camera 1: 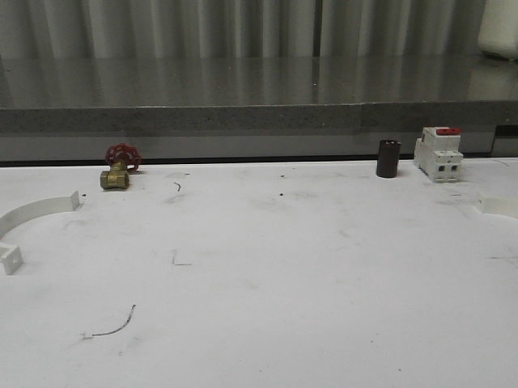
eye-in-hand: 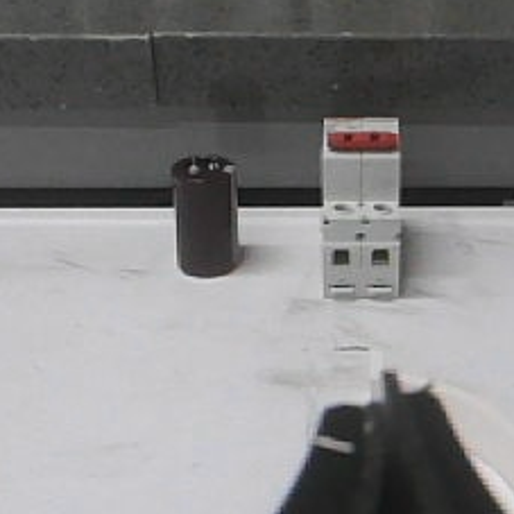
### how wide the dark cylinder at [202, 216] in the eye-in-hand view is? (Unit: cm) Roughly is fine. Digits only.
3

